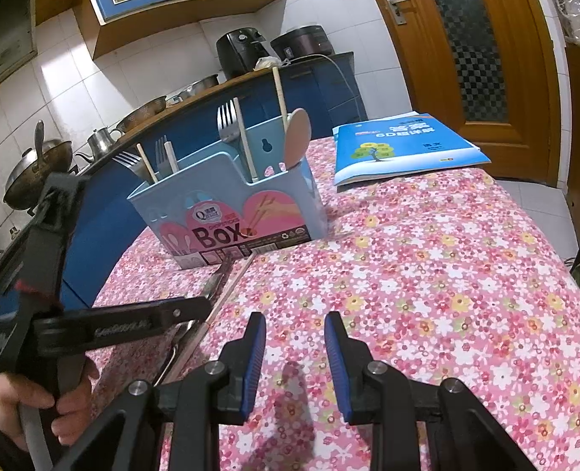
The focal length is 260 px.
- Determine whether point (354, 235) or point (254, 117) is closer to the camera.
A) point (354, 235)
B) point (254, 117)
- A) point (354, 235)
- Determine whether point (137, 219) or point (370, 259) is closer to the camera.
A) point (370, 259)
B) point (137, 219)
- A) point (370, 259)
- Determine whether point (315, 254) or point (254, 250) is closer to the camera.
A) point (254, 250)
B) point (315, 254)
- B) point (315, 254)
- Work out how far point (199, 170) is from the camera's viewpoint.
A) 20.7 cm
B) 42.9 cm
- A) 20.7 cm
- Compute the norm of the vector from point (137, 219) to point (315, 254).
A) 32.8 cm
B) 61.1 cm
- B) 61.1 cm
